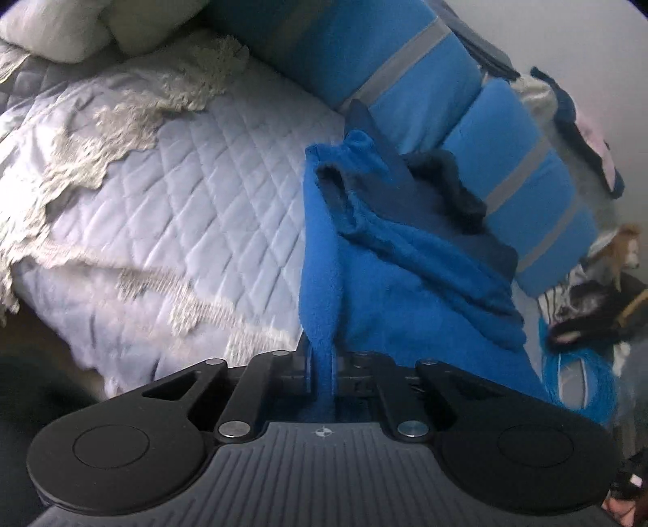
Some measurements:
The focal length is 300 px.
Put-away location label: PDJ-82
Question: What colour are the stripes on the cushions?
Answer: The stripes on the cushions are grey.

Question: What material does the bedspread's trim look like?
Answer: lace

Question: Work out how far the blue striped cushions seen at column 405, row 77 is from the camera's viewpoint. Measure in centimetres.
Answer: 48.1

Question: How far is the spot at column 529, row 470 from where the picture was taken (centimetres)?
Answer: 3.8

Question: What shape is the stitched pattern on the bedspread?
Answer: diamonds

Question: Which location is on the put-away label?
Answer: PDJ-82

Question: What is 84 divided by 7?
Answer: 12

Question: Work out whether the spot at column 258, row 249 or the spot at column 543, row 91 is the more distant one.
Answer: spot at column 543, row 91

